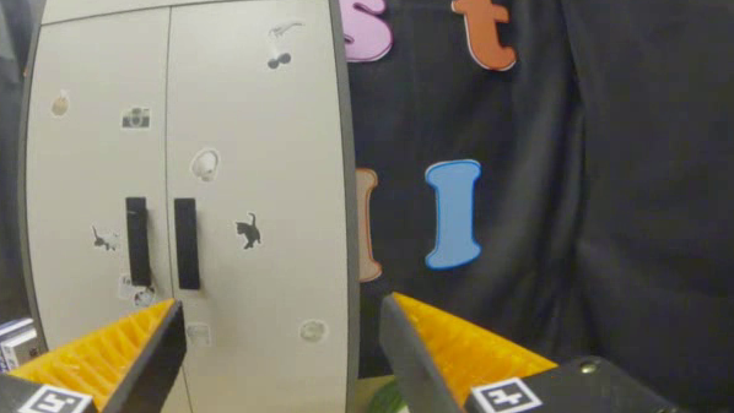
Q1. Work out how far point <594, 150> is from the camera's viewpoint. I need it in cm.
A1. 102.5 centimetres, roughly.

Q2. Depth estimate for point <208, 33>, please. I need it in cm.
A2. Around 49.0 centimetres.

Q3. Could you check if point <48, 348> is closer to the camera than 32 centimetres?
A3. no

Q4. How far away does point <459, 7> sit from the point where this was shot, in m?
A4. 0.954 metres from the camera.

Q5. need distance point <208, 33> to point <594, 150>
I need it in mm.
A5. They're about 1068 millimetres apart.

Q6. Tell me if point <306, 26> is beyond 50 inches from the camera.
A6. no

